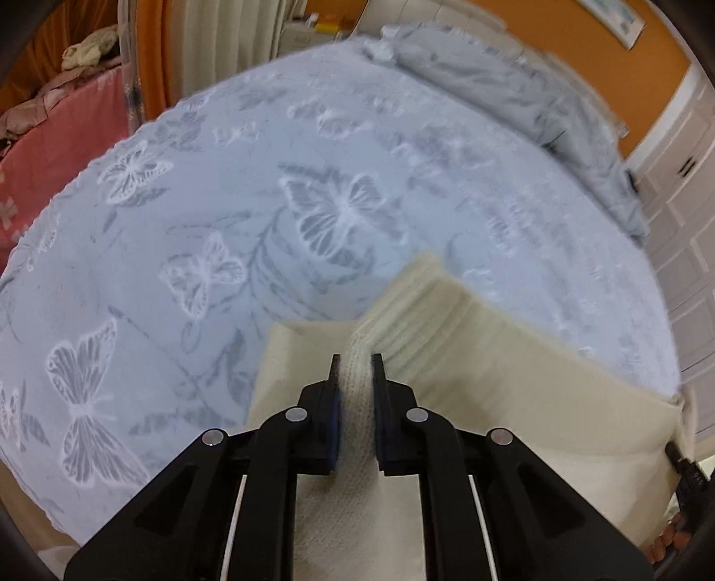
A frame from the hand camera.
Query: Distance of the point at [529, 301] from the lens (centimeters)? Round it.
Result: 29 cm
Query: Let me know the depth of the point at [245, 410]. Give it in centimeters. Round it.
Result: 16 cm
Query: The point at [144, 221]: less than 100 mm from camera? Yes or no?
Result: no
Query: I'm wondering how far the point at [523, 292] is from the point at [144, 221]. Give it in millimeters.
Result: 419 mm
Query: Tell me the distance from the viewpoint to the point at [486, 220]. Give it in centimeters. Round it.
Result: 34 cm
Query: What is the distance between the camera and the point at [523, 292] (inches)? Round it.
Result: 11 in
